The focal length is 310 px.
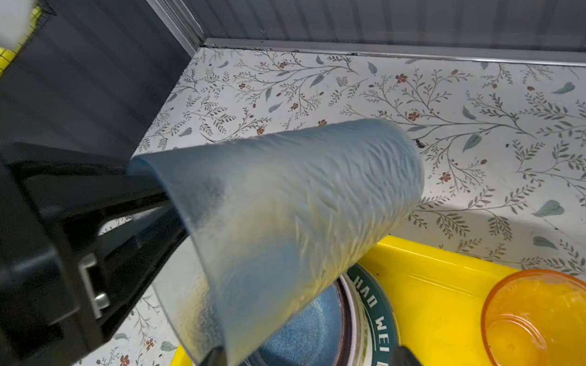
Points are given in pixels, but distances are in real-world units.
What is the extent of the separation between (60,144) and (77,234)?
638 millimetres

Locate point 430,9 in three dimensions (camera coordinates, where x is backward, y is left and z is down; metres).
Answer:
(-0.482, -0.216, -0.255)

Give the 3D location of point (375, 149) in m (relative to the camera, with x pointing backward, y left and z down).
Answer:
(-0.164, -0.044, -0.017)

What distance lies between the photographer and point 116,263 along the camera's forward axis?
0.478 ft

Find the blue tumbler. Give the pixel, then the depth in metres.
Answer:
(291, 211), 0.124 metres

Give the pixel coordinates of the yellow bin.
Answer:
(437,281)

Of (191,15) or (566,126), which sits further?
(191,15)

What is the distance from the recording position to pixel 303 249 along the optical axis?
12.5cm

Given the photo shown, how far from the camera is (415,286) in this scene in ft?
1.194

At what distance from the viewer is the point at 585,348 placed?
0.231 meters

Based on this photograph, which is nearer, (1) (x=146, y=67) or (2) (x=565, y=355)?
(2) (x=565, y=355)

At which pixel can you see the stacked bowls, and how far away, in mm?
(291,348), 312 mm

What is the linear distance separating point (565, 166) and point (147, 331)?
1.984 feet

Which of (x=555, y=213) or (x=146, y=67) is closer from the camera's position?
(x=555, y=213)

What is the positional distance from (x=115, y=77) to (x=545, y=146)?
2.513 feet

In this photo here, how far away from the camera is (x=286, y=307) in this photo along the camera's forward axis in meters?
0.123

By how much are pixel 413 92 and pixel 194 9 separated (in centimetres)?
53.6

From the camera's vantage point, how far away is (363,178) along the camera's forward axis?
5.97 inches

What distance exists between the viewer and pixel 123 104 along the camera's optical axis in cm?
70.5

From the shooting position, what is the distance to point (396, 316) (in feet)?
1.177
